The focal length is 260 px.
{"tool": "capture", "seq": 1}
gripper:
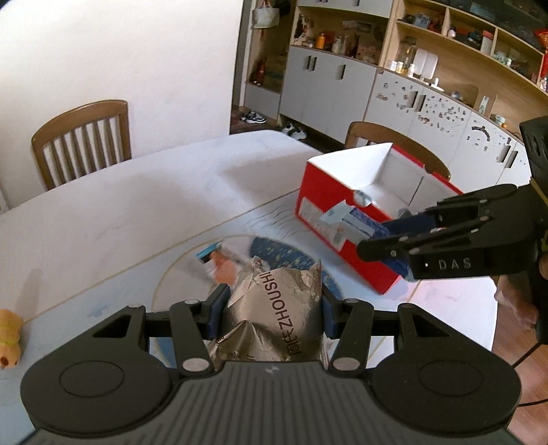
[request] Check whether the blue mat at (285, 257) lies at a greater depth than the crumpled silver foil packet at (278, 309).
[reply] Yes.
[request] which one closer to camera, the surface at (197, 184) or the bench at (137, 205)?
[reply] I'd say the bench at (137, 205).
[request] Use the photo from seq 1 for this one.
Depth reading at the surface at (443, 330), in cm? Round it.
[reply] It's 7 cm away.
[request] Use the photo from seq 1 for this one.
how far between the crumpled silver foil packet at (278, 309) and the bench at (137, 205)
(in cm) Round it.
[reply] It's about 38 cm.
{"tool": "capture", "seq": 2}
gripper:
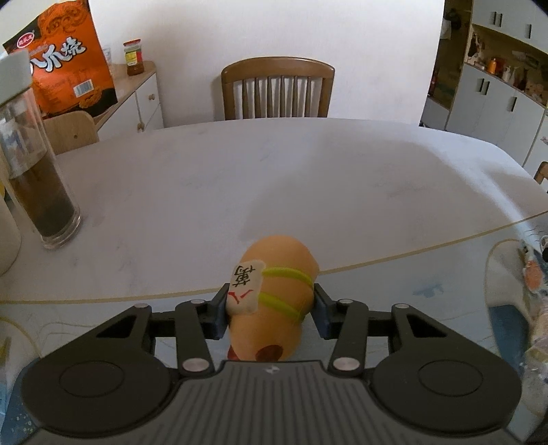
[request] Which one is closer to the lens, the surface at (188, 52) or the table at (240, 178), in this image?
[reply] The table at (240, 178) is closer.
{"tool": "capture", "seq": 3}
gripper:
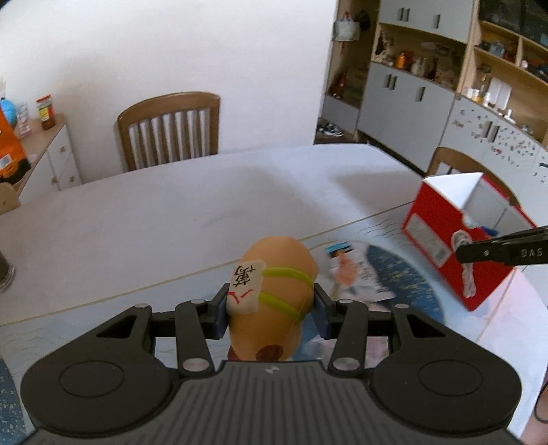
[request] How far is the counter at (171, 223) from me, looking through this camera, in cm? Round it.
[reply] Roughly 39 cm from the viewpoint.
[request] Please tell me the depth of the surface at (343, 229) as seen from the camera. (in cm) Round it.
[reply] Close to 41 cm.
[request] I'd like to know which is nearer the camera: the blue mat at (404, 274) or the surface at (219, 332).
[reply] It's the surface at (219, 332).
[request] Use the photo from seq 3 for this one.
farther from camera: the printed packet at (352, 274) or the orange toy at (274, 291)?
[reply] The printed packet is farther.
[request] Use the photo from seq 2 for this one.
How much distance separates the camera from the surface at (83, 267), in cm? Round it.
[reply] About 20 cm from the camera.
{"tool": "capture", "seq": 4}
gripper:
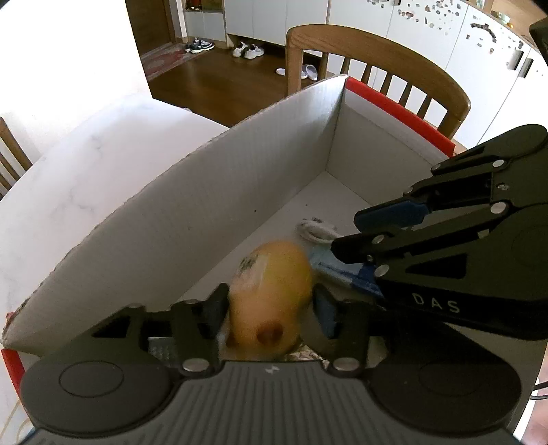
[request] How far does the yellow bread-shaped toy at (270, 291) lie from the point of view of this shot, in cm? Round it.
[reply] About 11 cm from the camera.
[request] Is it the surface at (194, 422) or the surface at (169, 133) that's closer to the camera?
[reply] That would be the surface at (194, 422).
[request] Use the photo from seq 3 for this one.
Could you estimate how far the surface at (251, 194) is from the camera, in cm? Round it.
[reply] 46 cm or so.
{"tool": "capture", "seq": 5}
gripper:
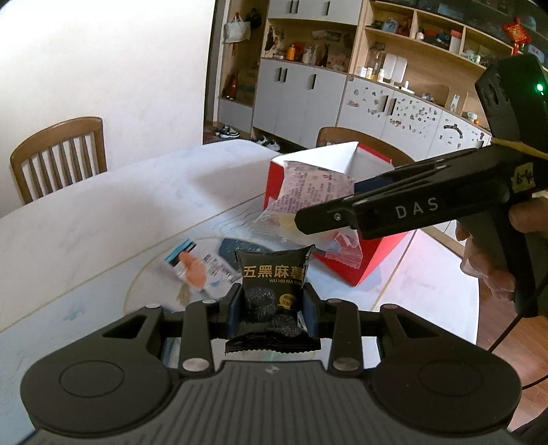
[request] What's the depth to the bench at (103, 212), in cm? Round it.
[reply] The camera is 39 cm from the bench at (103, 212).
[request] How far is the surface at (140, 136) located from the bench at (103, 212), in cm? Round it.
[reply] ~86 cm
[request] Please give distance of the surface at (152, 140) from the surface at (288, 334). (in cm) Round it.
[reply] Close to 127 cm.
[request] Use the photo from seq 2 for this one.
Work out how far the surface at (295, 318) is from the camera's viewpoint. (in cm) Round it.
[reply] I'd estimate 11 cm.
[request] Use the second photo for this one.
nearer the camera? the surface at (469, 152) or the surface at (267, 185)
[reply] The surface at (267, 185) is nearer the lens.
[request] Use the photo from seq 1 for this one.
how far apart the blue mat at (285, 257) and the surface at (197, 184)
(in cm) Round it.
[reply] Looks like 22 cm.
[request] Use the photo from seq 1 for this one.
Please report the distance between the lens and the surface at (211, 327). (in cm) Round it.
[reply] That's 9 cm.
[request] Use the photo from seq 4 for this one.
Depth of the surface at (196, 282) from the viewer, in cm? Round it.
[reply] Roughly 18 cm from the viewpoint.
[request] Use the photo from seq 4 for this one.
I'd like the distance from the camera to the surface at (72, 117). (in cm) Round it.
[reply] I'd estimate 27 cm.
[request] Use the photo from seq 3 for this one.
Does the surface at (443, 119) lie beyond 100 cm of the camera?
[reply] Yes.
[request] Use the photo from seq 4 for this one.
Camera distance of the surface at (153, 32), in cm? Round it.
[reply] I'd say 172 cm.
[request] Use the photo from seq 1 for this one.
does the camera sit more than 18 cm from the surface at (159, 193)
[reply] Yes.
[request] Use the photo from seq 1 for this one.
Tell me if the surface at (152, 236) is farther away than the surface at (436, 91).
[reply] No.
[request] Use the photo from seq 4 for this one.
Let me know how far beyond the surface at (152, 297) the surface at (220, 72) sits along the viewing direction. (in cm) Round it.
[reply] About 148 cm further away.
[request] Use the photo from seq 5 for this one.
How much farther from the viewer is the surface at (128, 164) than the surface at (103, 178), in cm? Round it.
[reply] Looks like 62 cm.
